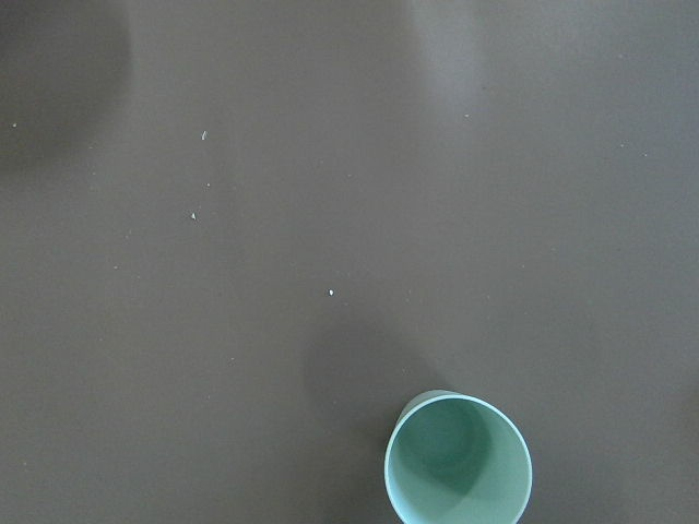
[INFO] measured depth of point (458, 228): 35.6cm
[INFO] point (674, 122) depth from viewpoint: 35.4cm
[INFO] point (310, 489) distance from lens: 34.7cm
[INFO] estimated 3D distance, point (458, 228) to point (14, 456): 35.5cm
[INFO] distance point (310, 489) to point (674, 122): 35.8cm
